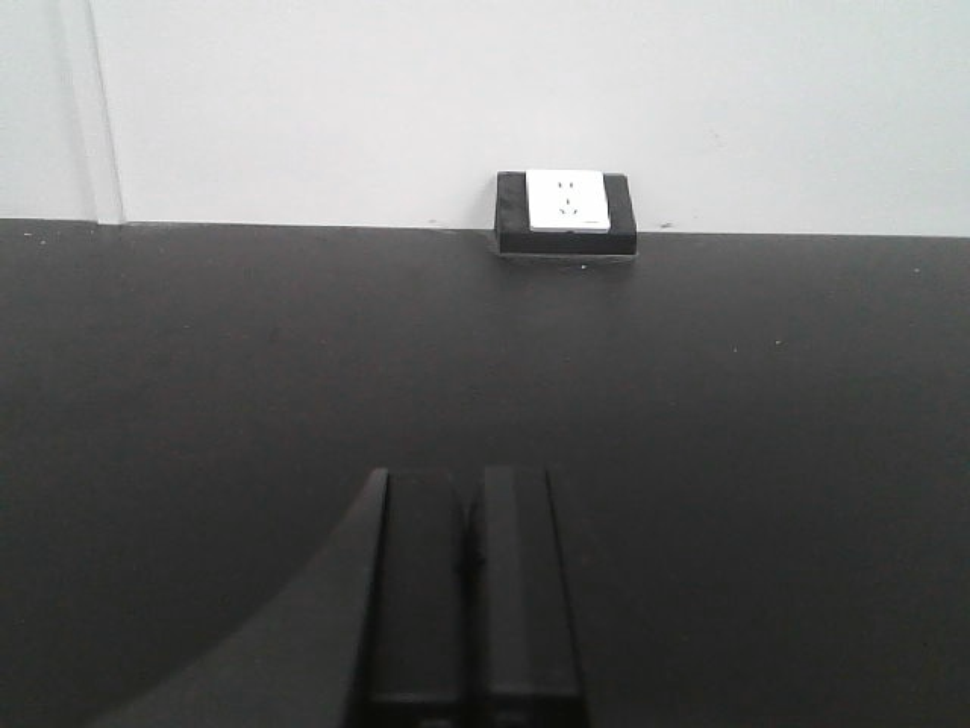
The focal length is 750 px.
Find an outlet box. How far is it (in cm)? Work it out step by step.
Location: (567, 197)
Opposite edges: (528, 201), (607, 201)
Size in the image = 607 − 528 = 79 px
True size ≈ 8.5 cm
Distance from the camera = focal length × true size ÷ size in the image = 750 × 8.5 ÷ 79 = 80.7 cm
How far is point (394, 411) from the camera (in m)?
0.49
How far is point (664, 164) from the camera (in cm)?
84.7
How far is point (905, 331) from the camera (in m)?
0.63
